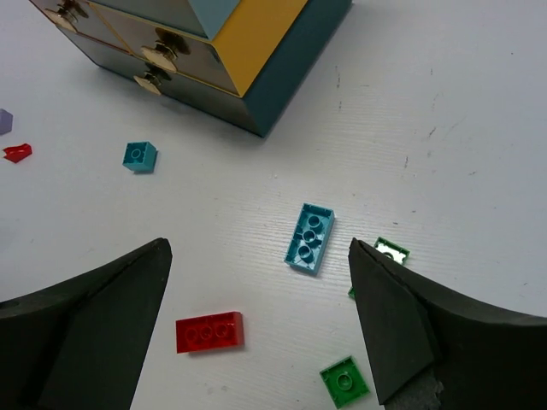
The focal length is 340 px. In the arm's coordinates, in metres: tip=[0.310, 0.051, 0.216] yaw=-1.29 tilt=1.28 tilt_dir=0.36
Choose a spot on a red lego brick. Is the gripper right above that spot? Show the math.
Red lego brick: pixel (219, 330)
Going straight down, the gripper lands at: (318, 300)
Error right in the image ≈ -0.096 m
Error up in the image ≈ -0.031 m
Image right, in the arm's axes = (cos(yaw), sin(yaw)) = (cos(-1.29), sin(-1.29)) = (0.277, -0.961)
Image up, in the arm's axes = (-sin(yaw), cos(yaw)) = (0.961, 0.277)
Move = error right × image right + error up × image up = -0.096 × (0.277, -0.961) + (-0.031) × (0.961, 0.277) = (-0.056, 0.084) m
Target = tip + move = (0.310, 0.051) + (-0.056, 0.084) = (0.254, 0.135) m
Distance to move = √((-0.056)² + 0.084²) = 0.101 m
Lined up (within 0.02 m)? 0.101 ≥ 0.02, so no
